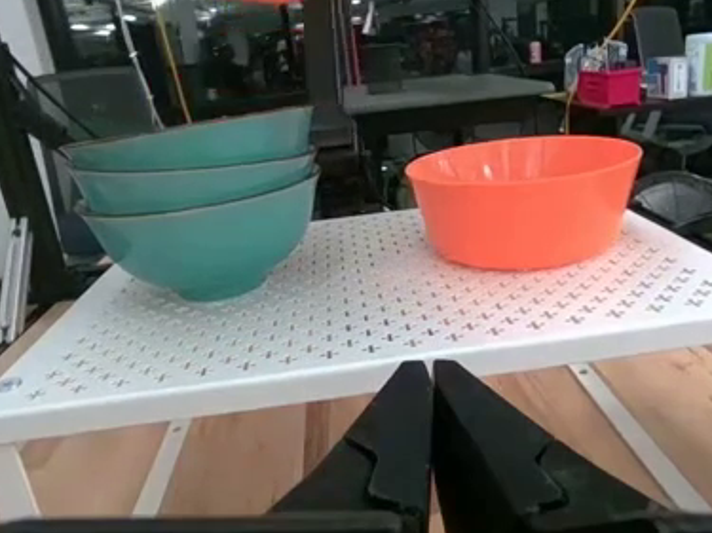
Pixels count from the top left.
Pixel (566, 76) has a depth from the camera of 120 inches.
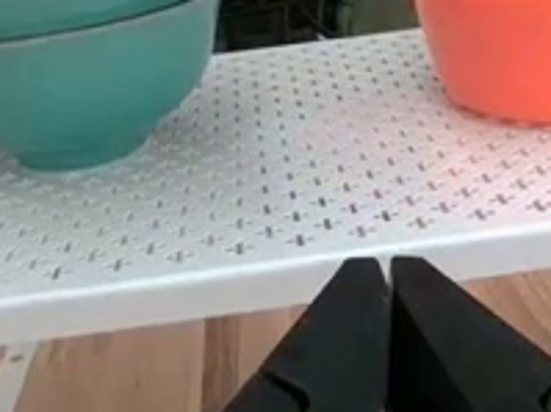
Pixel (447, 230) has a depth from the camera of 9 inches.
